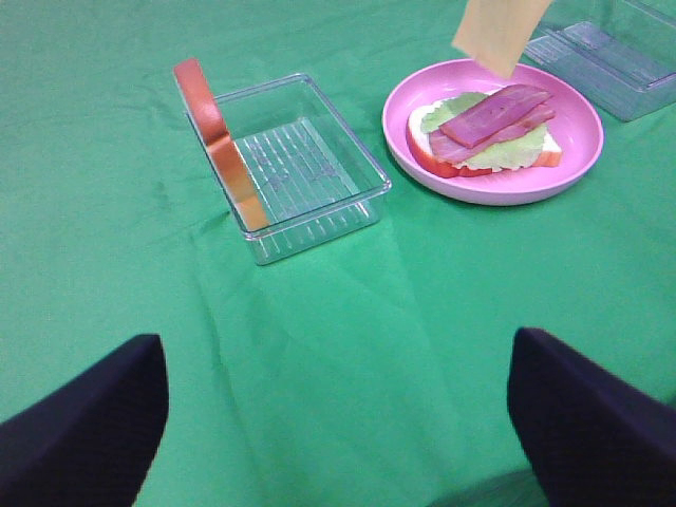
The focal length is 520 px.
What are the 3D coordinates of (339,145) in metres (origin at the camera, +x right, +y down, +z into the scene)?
(0.004, -0.086, 0.524)

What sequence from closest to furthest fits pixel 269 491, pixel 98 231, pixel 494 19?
pixel 269 491
pixel 494 19
pixel 98 231

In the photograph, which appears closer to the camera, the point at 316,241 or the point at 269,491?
the point at 269,491

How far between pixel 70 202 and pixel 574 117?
0.50 meters

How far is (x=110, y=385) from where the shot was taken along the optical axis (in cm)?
9.3

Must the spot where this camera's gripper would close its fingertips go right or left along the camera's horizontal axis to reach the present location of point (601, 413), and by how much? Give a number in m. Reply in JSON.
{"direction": "right", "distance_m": 0.042}

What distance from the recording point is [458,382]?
37.4 cm

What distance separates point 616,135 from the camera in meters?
0.54

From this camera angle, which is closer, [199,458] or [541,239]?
[199,458]

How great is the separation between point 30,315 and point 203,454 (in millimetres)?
192

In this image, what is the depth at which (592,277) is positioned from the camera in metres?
0.43

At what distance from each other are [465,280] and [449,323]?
0.146 feet

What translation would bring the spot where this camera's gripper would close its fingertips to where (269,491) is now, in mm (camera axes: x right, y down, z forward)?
(-42, 133, 210)

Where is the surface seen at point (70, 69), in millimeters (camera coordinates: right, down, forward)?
(-330, -201, 654)

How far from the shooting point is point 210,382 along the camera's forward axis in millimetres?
379

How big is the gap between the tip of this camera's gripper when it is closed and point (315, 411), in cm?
26.0

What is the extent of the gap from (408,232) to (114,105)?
14.80 inches

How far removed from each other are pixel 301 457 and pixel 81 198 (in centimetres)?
32.9

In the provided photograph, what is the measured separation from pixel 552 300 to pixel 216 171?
0.28m

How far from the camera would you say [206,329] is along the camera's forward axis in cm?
40.8

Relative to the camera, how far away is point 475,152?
0.49 meters

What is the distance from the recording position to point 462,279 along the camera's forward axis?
16.98 inches

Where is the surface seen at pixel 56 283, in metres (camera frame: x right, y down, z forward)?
(-0.234, 0.044, 0.441)

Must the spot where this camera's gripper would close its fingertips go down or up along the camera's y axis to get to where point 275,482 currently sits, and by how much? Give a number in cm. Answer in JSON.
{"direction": "down", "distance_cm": 12.8}

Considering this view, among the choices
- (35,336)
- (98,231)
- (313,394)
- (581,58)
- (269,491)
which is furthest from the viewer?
(581,58)

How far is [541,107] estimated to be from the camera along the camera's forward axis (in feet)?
1.70

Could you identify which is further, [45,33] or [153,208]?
[45,33]
